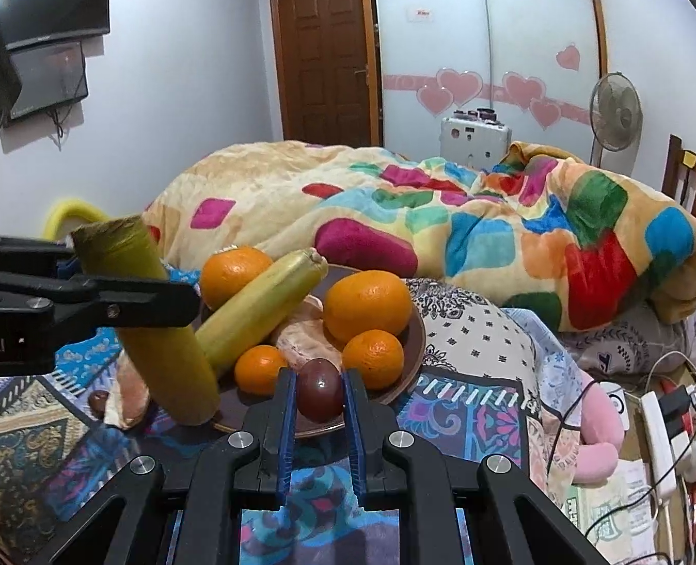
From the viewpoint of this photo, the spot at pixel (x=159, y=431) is 16.3 centimeters away.
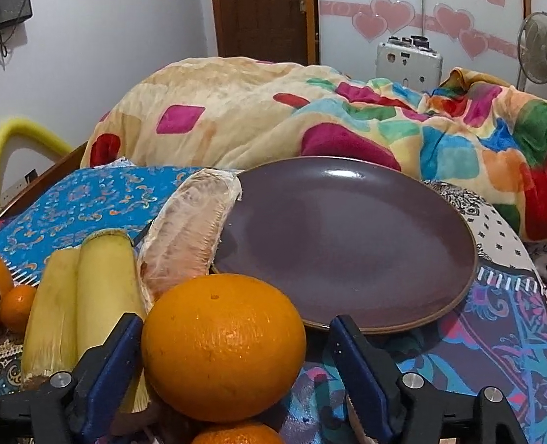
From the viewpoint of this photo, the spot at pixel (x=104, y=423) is 6.0 centimeters away.
